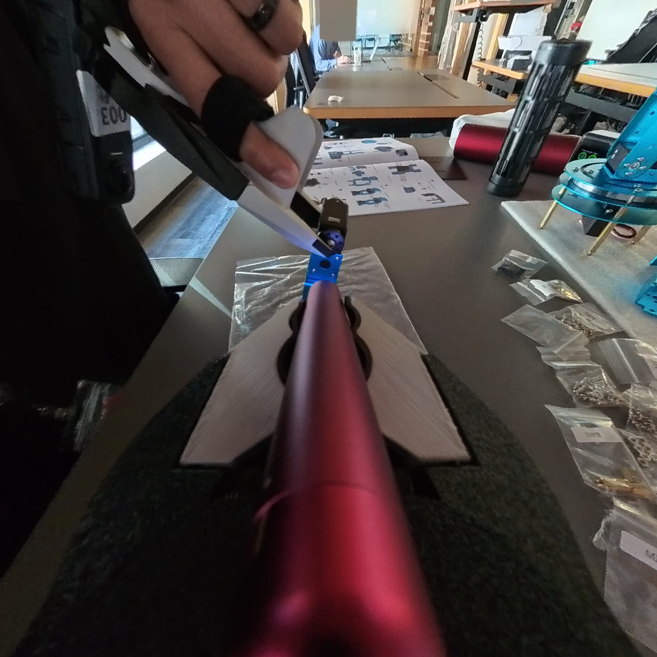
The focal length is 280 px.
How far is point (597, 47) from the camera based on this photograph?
4.361 meters

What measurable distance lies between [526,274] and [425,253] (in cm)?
11.4

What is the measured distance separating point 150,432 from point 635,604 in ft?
0.771

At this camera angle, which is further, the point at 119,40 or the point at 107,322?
the point at 107,322

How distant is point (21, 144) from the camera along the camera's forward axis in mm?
168

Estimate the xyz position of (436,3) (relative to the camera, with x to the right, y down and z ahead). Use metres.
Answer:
(1.954, -5.855, 4.973)

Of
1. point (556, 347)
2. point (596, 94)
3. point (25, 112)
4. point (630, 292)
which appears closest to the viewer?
point (25, 112)

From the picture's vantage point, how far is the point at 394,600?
0.133 ft

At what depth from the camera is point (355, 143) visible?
0.667 metres

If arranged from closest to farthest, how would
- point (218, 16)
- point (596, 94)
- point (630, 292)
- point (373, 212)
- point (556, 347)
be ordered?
point (218, 16) < point (556, 347) < point (630, 292) < point (373, 212) < point (596, 94)

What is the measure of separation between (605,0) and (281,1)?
302.69 inches

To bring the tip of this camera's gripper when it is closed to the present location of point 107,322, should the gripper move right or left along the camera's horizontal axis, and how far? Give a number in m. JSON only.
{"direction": "left", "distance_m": 0.212}

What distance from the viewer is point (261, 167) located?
15.2 cm

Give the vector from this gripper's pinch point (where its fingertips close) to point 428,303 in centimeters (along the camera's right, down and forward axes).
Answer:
(10.6, -1.2, 13.8)

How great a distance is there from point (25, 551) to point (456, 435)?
246 millimetres

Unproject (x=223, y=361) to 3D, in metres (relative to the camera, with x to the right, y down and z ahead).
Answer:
(-0.035, 0.011, 0.093)

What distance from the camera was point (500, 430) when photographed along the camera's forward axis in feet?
0.227

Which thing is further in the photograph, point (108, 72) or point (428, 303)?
point (428, 303)

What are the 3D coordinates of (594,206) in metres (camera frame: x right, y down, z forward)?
(0.305, -0.139, 0.316)

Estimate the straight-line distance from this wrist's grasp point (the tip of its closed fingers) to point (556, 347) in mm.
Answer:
222

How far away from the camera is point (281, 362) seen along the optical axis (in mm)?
92

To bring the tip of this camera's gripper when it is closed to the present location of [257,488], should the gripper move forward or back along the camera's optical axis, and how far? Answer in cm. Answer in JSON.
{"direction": "back", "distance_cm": 9.6}

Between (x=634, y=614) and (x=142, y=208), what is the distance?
2632 mm

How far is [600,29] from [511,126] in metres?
7.116

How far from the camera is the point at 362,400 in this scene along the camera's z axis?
2.52 inches

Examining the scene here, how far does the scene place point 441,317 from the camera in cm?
27.6

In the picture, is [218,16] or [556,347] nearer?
[218,16]
